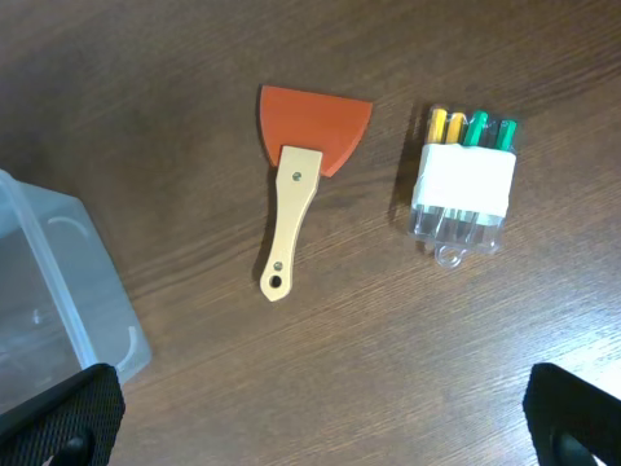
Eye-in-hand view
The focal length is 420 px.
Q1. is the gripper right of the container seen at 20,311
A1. yep

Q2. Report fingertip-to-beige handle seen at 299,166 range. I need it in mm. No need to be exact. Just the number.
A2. 274

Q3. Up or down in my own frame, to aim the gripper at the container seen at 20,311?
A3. down

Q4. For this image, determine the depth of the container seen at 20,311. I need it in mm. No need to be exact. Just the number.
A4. 390

